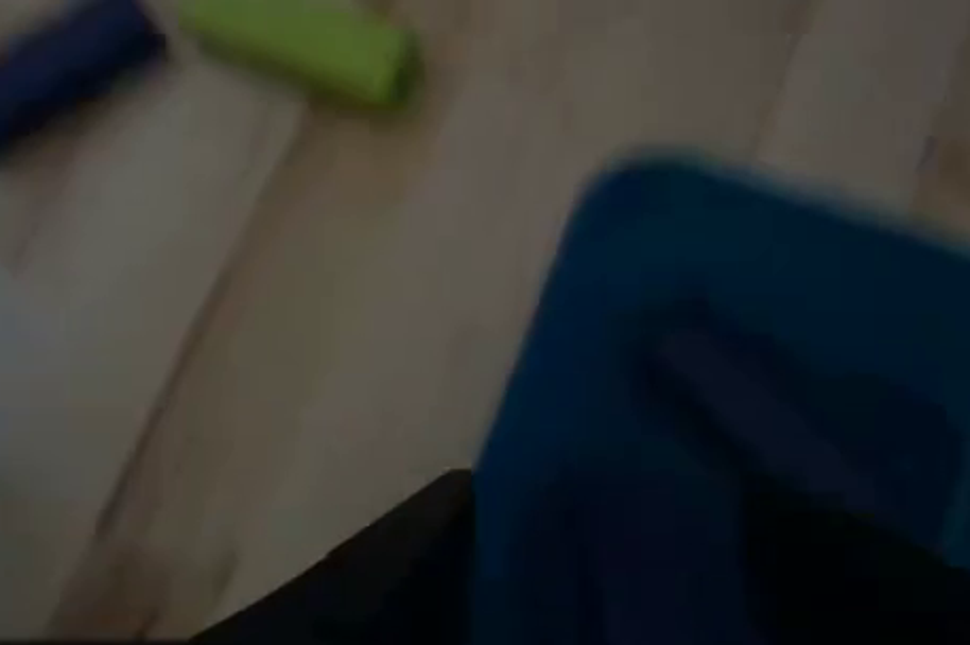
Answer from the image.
The smooth rounded yellow-green bar: how do the jaws need to move on all three axes to get there? Roughly is fine.
left by 8 centimeters, up by 8 centimeters, forward by 13 centimeters
